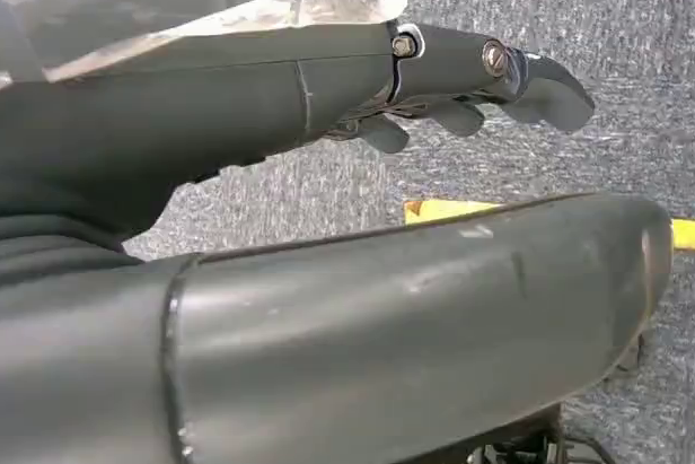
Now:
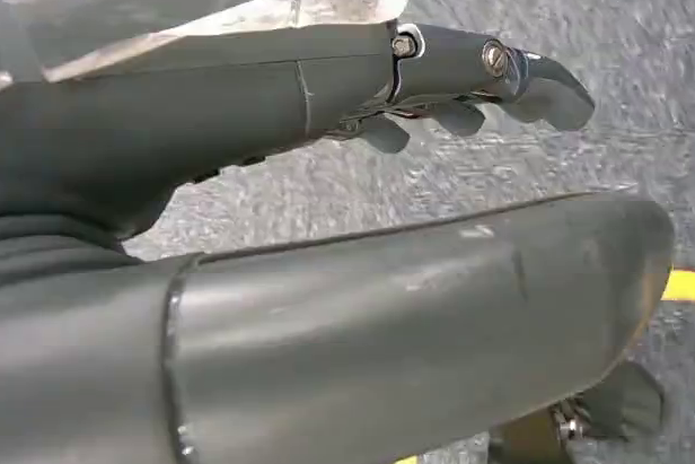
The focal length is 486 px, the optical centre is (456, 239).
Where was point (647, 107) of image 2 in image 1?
[631, 58]
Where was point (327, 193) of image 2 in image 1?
[318, 149]
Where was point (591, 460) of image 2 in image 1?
[573, 400]
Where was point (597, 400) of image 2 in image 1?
hidden
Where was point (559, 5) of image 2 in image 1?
out of view
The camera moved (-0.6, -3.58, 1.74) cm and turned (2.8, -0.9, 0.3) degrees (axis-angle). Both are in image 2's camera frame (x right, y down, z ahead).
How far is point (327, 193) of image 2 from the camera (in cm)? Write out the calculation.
Same point in image 1: (318, 149)
Lens distortion: small
With the camera's turn undone = (318, 149) rotated by (-2.8, 0.9, -0.3) degrees = (327, 174)
Parallax in y = 174 − 193 = -19 px
Pixels from centre = 174 − 239 = -65 px
Depth = (focal length × move down − pixels from centre × move ahead) ÷ parallax = (486 × (-3.58) − (-65) × 1.74) ÷ (-19) = (-1739.88 − (-113.1)) ÷ (-19) = -1626.78 ÷ (-19) = 85.6 cm
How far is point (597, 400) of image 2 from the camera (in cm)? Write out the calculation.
Same point in image 1: hidden, so can't triangulate
Depth ≈ 59.3 cm
